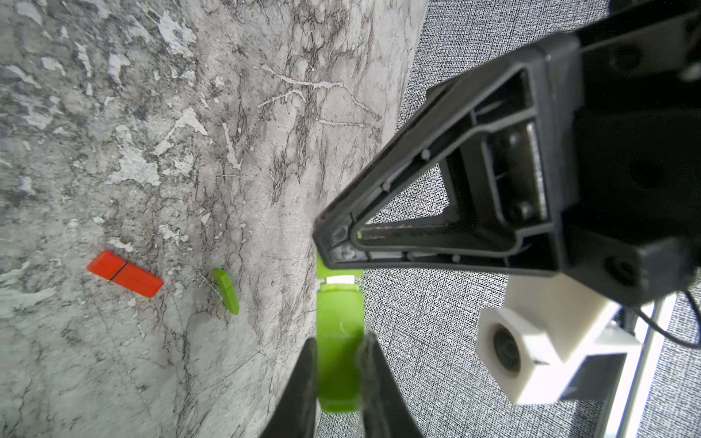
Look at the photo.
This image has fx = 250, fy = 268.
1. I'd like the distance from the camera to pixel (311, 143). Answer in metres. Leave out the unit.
0.376
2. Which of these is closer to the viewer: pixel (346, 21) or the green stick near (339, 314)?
green stick near (339, 314)
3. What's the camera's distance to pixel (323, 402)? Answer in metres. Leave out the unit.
0.066
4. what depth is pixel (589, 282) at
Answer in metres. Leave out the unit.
0.075
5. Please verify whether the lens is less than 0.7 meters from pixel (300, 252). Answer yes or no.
Yes
